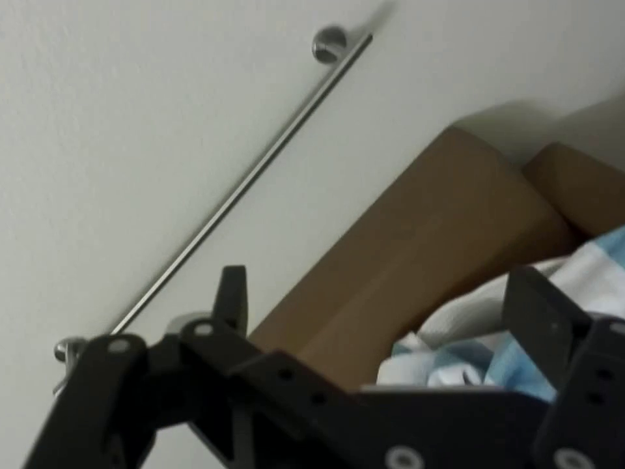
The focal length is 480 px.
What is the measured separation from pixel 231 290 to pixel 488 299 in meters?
0.615

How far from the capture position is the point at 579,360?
0.327 feet

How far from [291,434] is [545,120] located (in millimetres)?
912

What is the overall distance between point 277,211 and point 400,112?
242mm

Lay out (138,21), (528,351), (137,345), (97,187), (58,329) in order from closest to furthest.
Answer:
1. (137,345)
2. (528,351)
3. (138,21)
4. (97,187)
5. (58,329)

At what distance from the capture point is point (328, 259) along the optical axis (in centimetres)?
81.7

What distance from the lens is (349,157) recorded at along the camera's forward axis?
744mm

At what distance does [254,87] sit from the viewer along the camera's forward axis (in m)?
0.626

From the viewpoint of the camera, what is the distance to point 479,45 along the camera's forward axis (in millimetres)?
723

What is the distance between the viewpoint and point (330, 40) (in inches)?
24.31

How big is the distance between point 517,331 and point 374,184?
25.48 inches

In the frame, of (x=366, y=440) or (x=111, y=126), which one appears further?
(x=111, y=126)

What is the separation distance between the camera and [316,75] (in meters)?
0.650

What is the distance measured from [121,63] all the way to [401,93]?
392 millimetres

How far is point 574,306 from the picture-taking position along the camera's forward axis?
132 millimetres

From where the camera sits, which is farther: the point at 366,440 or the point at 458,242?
the point at 458,242

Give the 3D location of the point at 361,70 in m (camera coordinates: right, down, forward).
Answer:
(0.068, -0.229, 0.672)

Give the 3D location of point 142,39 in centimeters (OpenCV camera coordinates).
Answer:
(-19.7, -22.5, 54.4)

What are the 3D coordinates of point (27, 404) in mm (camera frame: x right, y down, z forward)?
(-482, 288, 784)

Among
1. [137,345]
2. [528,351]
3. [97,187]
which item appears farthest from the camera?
[97,187]

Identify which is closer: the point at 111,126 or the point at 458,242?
the point at 111,126

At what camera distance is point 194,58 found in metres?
0.578

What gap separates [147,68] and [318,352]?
0.493 metres
